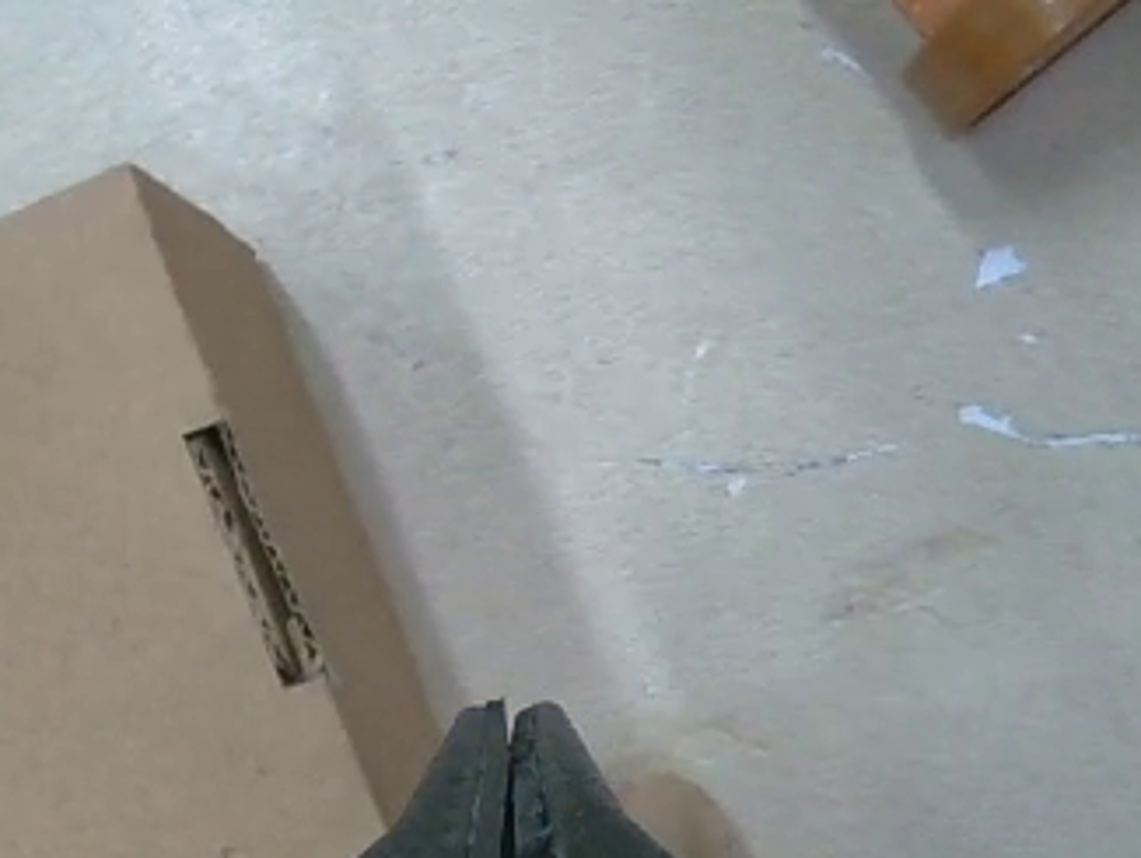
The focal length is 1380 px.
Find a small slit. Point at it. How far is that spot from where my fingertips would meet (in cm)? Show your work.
Where the fingertips would meet: at (513, 725), depth ≈ 15.0 cm
Small slit: at (257, 555), depth ≈ 15.0 cm
Ahead = object depth - fingertip depth = 15.0 - 15.0 = 0.0 cm
Right of the fingertips ≈ -2.8 cm
Down from the fingertips ≈ -1.8 cm
Distance = √(ahead² + right² + down²) = √(0.0² + (-2.8)² + (-1.8)²) = 3.3 cm
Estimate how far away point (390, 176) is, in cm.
20.0
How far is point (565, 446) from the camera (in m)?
0.199
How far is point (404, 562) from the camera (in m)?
0.201
